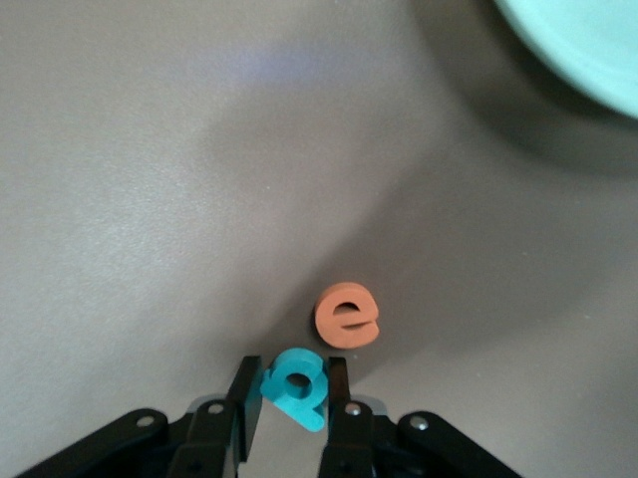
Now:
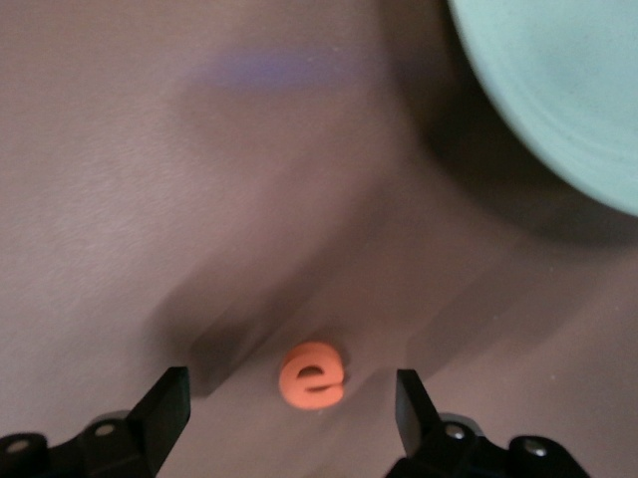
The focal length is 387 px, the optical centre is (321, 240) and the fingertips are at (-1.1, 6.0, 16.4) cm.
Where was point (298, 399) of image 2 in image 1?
[336, 337]
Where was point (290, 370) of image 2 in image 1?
[325, 308]
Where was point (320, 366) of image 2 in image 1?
[354, 303]
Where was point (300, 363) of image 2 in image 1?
[334, 301]
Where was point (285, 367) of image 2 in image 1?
[320, 306]
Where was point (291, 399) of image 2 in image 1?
[329, 337]
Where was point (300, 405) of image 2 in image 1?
[337, 343]
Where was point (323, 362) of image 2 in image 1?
[356, 299]
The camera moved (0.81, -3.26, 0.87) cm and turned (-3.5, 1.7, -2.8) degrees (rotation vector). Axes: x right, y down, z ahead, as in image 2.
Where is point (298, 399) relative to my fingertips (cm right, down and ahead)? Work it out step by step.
In image 1: (336, 337)
Lens distortion: small
With the camera's turn undone = (336, 337) rotated by (3.5, -1.7, 2.8) degrees = (320, 313)
Parallax in y = 313 - 399 = -86 px
Pixels from centre = 313 - 240 = 73 px
Depth = (focal length * move down - pixels from centre * move ahead) / parallax = (387 * (-3.26) - 73 * 0.87) / (-86) = (-1261.62 - 63.51) / (-86) = -1325.13 / (-86) = 15.4 cm
Right of the camera = (x - centre x) * depth / focal length = (298 - 321) * 15.4 / 387 = -0.9 cm
Down from the camera = (y - centre y) * depth / focal length = (399 - 240) * 15.4 / 387 = 6.3 cm
Offset = (right, down, depth) - fingertips = (-0.9, 6.3, 15.4) - (-1.1, 6.0, 16.4) = (0.2, 0.3, -1.0) cm
If I closed now, would that point be between the fingertips? yes
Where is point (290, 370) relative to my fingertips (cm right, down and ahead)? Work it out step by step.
In image 1: (325, 308)
Lens distortion: small
With the camera's turn undone = (325, 308) rotated by (3.5, -1.7, 2.8) degrees = (311, 284)
Parallax in y = 284 - 370 = -86 px
Pixels from centre = 284 - 240 = 44 px
Depth = (focal length * move down - pixels from centre * move ahead) / parallax = (387 * (-3.26) - 44 * 0.87) / (-86) = (-1261.62 - 38.28) / (-86) = -1299.9 / (-86) = 15.1 cm
Right of the camera = (x - centre x) * depth / focal length = (290 - 321) * 15.1 / 387 = -1.2 cm
Down from the camera = (y - centre y) * depth / focal length = (370 - 240) * 15.1 / 387 = 5.1 cm
Offset = (right, down, depth) - fingertips = (-1.2, 5.1, 15.1) - (-1.1, 6.0, 16.4) = (-0.1, -0.9, -1.3) cm
If I closed now, would that point be between the fingertips? maybe
